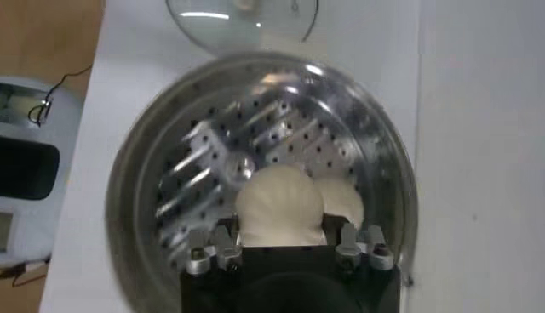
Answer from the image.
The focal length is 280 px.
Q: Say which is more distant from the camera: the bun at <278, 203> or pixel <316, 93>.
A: pixel <316, 93>
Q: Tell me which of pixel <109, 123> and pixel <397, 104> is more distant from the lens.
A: pixel <397, 104>
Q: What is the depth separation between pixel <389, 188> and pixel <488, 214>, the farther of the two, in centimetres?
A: 7.2
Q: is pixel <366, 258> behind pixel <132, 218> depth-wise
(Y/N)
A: N
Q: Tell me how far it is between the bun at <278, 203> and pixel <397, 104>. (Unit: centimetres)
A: 43.8
